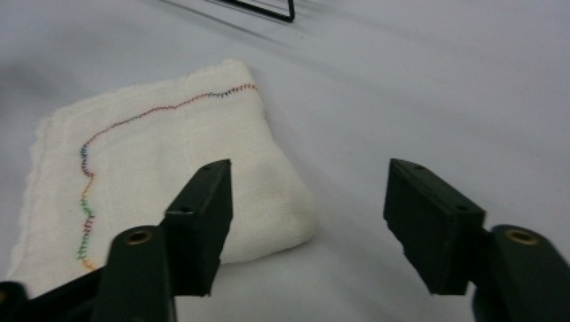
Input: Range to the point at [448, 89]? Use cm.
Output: about 18.1 cm
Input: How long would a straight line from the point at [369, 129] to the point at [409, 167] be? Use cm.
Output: about 8.5 cm
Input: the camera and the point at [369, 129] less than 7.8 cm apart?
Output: no
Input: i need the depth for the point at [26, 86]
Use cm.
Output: about 24.2 cm
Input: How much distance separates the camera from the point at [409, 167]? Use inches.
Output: about 3.5 in
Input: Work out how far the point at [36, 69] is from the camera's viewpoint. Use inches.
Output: about 10.0 in
